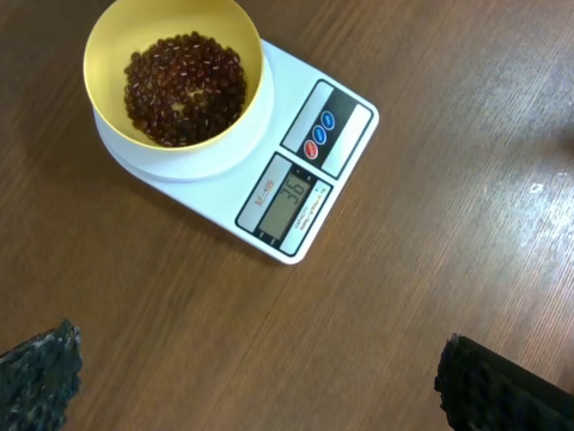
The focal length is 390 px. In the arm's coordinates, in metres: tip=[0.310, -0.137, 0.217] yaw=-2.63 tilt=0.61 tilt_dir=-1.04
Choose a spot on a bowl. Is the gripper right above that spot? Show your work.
Bowl: at (139, 22)
Spot straight below the gripper: (268, 298)
Gap right in the image ≈ -0.095 m
Gap up in the image ≈ 0.200 m
Image right, in the arm's axes = (cos(yaw), sin(yaw)) = (cos(-2.63), sin(-2.63)) = (-0.872, -0.490)
Image up, in the arm's axes = (-sin(yaw), cos(yaw)) = (0.490, -0.872)
Move = gap right × image right + gap up × image up = -0.095 × (-0.872, -0.490) + 0.200 × (0.490, -0.872) = (0.181, -0.128) m
New position = tip + move = (0.310, -0.137) + (0.181, -0.128) = (0.491, -0.265) m
Distance to move = √(0.181² + (-0.128)²) = 0.222 m
Lined up (within 0.02 m)? 0.222 ≥ 0.02, so no
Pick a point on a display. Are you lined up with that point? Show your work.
Display: at (293, 190)
Spot straight below the gripper: (268, 298)
Gap right in the image ≈ 0.020 m
Gap up in the image ≈ 0.086 m
Image right, in the arm's axes = (cos(yaw), sin(yaw)) = (cos(-2.63), sin(-2.63)) = (-0.872, -0.490)
Image up, in the arm's axes = (-sin(yaw), cos(yaw)) = (0.490, -0.872)
Move = gap right × image right + gap up × image up = 0.020 × (-0.872, -0.490) + 0.086 × (0.490, -0.872) = (0.025, -0.085) m
New position = tip + move = (0.310, -0.137) + (0.025, -0.085) = (0.335, -0.222) m
Distance to move = √(0.025² + (-0.085)²) = 0.089 m
Lined up (within 0.02 m)? 0.089 ≥ 0.02, so no
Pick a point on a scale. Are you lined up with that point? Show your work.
Scale: at (261, 181)
Spot straight below the gripper: (268, 298)
Gap right in the image ≈ -0.006 m
Gap up in the image ≈ 0.093 m
Image right, in the arm's axes = (cos(yaw), sin(yaw)) = (cos(-2.63), sin(-2.63)) = (-0.872, -0.490)
Image up, in the arm's axes = (-sin(yaw), cos(yaw)) = (0.490, -0.872)
Move = gap right × image right + gap up × image up = -0.006 × (-0.872, -0.490) + 0.093 × (0.490, -0.872) = (0.051, -0.078) m
New position = tip + move = (0.310, -0.137) + (0.051, -0.078) = (0.361, -0.215) m
Distance to move = √(0.051² + (-0.078)²) = 0.093 m
Lined up (within 0.02 m)? 0.093 ≥ 0.02, so no
